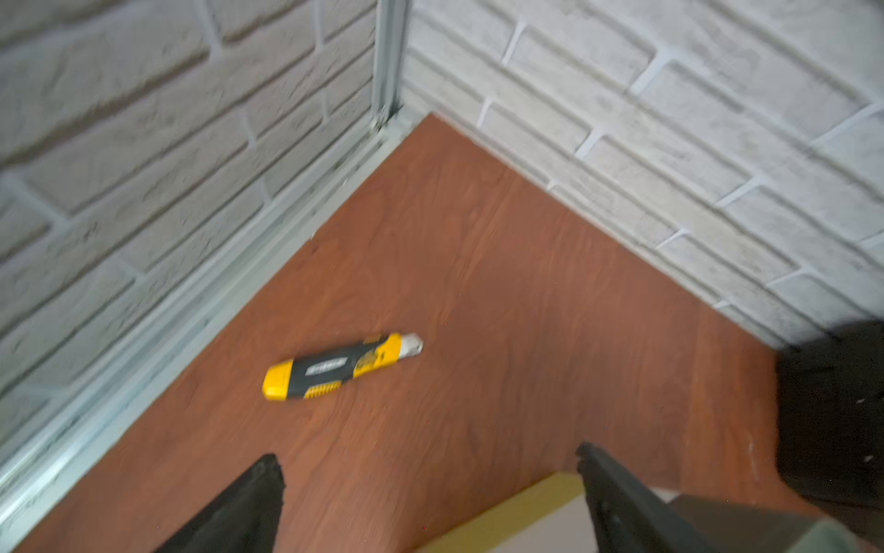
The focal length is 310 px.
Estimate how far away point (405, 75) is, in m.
0.49
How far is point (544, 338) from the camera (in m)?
0.40
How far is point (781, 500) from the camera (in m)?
0.39
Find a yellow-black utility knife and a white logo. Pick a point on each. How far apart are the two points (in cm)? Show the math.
Yellow-black utility knife: pixel (308, 377), depth ~ 29.9 cm
White logo: pixel (333, 363), depth ~ 30.9 cm
Gap across the image ~ 2.2 cm
Depth gap = 30.9 - 29.9 = 1.0 cm
Total distance = sqrt(gap across the image**2 + depth gap**2) = sqrt(2.2**2 + 1.0**2) = 2.4 cm
